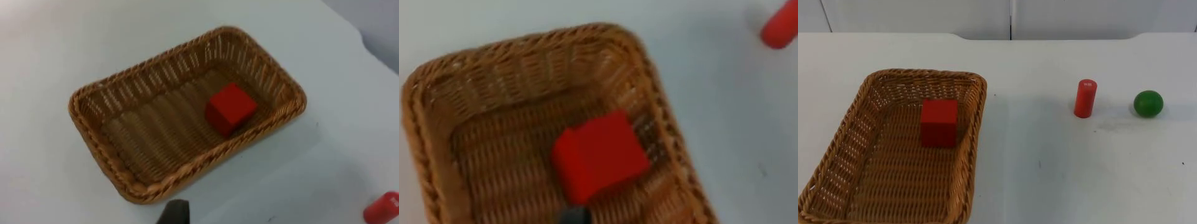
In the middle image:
**I'm about to grab the cube at (x=599, y=154). How wide is it?**
2.6 inches

**Could you estimate how far the cube at (x=599, y=154) is from the camera?**
16.4 inches

**Find the depth of the basket at (x=516, y=47).**
17.7 inches

